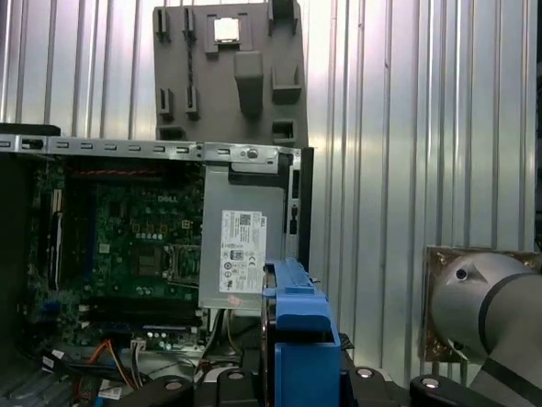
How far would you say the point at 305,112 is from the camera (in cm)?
51.3

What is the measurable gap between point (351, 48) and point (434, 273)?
0.339m

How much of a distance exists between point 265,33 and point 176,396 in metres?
0.505

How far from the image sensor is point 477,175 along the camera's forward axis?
51.7cm

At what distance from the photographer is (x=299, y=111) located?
0.512 m

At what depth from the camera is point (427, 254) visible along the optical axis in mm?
505

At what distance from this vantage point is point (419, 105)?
52.1 cm

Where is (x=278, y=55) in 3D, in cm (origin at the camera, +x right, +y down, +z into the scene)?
(1.1, -20.6, 51.1)

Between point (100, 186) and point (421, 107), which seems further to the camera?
point (421, 107)

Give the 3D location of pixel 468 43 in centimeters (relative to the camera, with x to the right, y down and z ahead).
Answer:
(28.8, -23.3, 53.0)

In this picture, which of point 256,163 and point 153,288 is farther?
point 153,288

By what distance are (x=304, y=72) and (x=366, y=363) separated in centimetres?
41.9

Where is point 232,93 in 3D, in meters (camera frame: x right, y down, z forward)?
(-0.053, -0.153, 0.509)

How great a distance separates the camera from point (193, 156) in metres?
0.337

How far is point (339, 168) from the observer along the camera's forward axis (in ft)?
1.686

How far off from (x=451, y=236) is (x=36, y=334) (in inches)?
22.72

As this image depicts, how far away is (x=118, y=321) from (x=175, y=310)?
7.6 cm

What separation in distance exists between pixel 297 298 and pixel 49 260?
15.21 inches

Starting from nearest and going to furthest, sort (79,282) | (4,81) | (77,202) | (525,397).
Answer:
(525,397) < (77,202) < (79,282) < (4,81)

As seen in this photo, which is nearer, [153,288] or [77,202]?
[77,202]

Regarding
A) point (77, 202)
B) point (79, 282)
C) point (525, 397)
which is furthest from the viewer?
point (79, 282)

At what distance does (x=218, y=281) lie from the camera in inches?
13.55

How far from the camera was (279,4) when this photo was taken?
489mm
